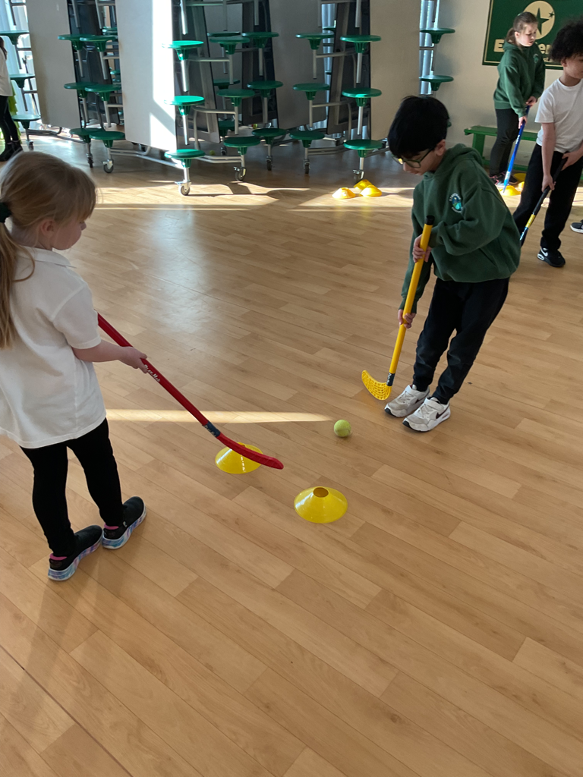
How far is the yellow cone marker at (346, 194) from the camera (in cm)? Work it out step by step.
Edges: (332, 194), (358, 194)
Actual span parallel to the image plane ~ 19.2 cm
Span in pixels = 358 - 332 = 26 px
Focal length ~ 640 px
Distance from the camera = focal length * actual span / span in pixels = 640 * 19.2 / 26 = 472.6 cm
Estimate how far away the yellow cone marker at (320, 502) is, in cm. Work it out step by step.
Edges: (294, 504), (347, 504)
Actual span parallel to the image plane ~ 15.8 cm
Span in pixels = 347 - 294 = 53 px
Distance from the camera = focal length * actual span / span in pixels = 640 * 15.8 / 53 = 190.8 cm
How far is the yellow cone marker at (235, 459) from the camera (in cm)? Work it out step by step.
Edges: (215, 457), (263, 454)
Actual span parallel to the image plane ~ 15.6 cm
Span in pixels = sqrt((263 - 215)**2 + (457 - 454)**2) = 48 px
Distance from the camera = focal length * actual span / span in pixels = 640 * 15.6 / 48 = 208.0 cm
